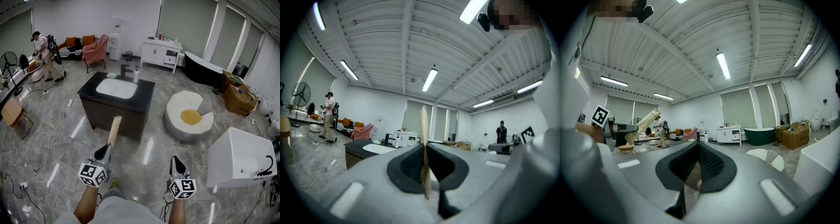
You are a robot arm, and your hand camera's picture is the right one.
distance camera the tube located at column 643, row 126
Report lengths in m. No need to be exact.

Roughly 0.23m from the viewpoint.

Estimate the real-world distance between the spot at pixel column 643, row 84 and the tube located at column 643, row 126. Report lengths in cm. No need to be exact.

Straight line: 329cm.

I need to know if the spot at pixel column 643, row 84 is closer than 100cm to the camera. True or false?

false

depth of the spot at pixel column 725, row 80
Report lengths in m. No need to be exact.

2.74m from the camera.

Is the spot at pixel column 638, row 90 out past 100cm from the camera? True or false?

true

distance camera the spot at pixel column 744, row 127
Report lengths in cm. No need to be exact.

Maybe 256cm.

